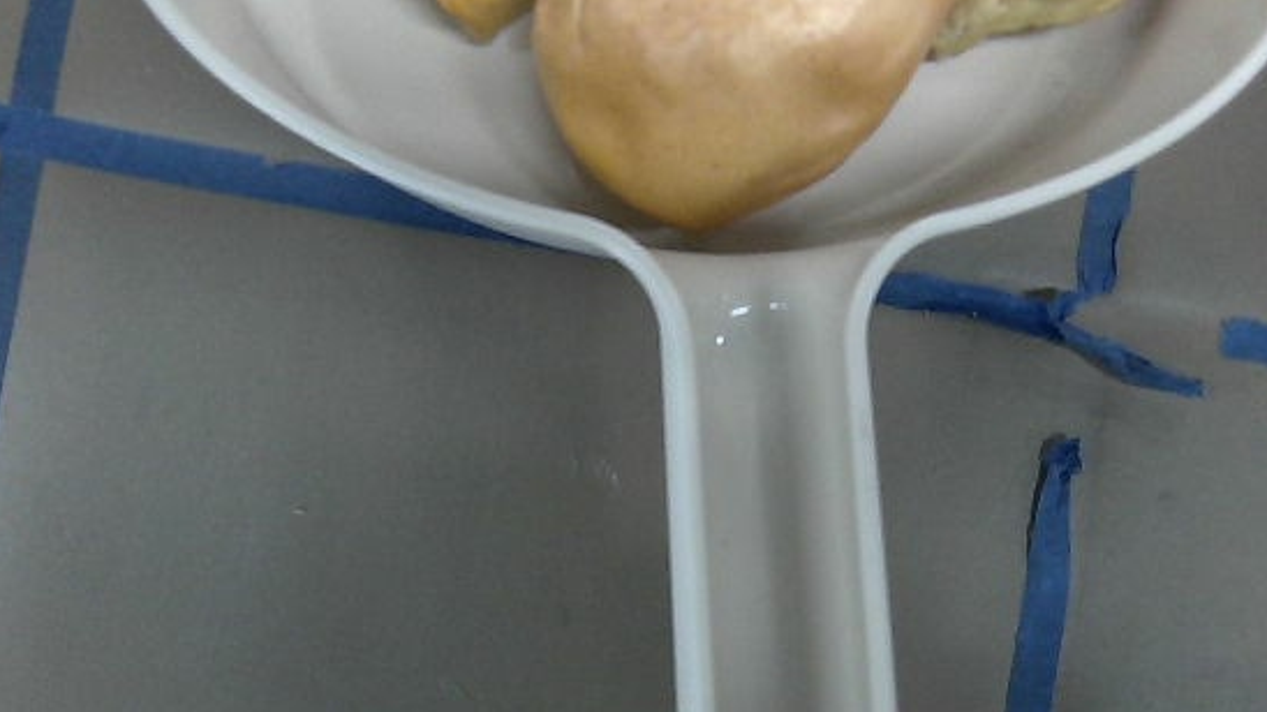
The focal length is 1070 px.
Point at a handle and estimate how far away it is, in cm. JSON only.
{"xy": [784, 683], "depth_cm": 14.4}
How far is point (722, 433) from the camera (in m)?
0.151
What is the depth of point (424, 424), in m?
0.232
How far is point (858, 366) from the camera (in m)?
0.148
